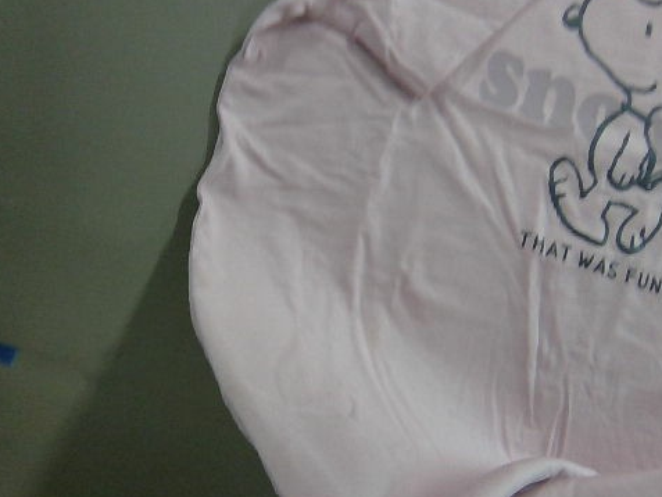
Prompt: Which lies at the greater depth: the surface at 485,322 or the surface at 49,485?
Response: The surface at 485,322.

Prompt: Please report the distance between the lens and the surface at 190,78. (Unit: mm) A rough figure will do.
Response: 358 mm.

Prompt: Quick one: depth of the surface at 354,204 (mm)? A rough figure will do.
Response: 394 mm.

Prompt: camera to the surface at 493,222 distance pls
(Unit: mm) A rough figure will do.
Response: 405 mm.

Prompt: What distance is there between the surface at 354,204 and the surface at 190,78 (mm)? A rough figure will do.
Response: 119 mm.

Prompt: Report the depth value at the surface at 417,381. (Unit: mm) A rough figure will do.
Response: 382 mm.

